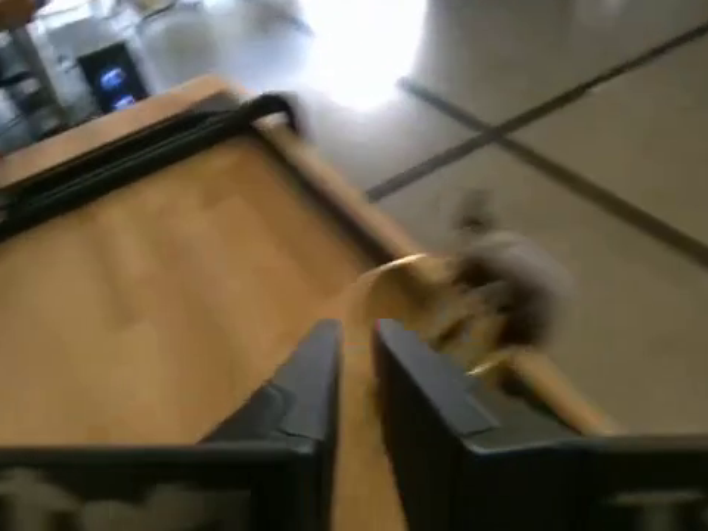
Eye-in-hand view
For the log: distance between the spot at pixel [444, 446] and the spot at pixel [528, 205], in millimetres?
1689 mm.
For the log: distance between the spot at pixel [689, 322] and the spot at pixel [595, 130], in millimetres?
870 mm.
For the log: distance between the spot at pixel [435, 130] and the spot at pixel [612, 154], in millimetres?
645 mm.
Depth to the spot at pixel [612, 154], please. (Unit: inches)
70 in.
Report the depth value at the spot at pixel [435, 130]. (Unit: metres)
1.98 m.
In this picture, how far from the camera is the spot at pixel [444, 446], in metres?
0.07 m.
